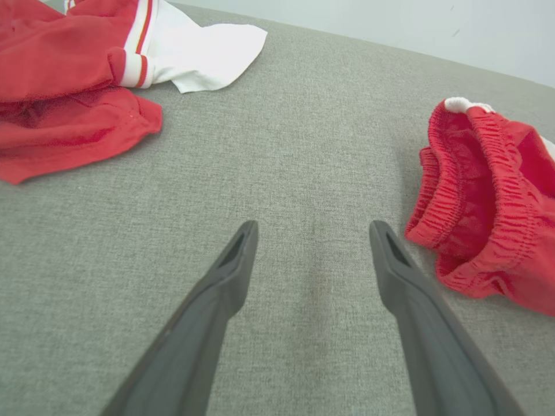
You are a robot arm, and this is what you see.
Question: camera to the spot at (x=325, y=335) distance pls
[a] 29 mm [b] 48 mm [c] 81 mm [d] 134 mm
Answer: [d] 134 mm

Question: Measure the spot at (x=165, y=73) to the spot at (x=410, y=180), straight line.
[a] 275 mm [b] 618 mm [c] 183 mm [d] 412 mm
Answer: [c] 183 mm

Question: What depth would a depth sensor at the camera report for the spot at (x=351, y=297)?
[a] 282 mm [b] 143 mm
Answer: [b] 143 mm

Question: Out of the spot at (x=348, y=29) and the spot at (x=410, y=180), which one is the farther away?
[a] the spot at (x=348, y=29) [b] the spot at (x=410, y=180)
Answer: [a] the spot at (x=348, y=29)

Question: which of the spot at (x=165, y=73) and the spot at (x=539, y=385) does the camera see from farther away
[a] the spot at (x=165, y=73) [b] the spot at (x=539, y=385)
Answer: [a] the spot at (x=165, y=73)

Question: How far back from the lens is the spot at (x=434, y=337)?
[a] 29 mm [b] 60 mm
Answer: [b] 60 mm

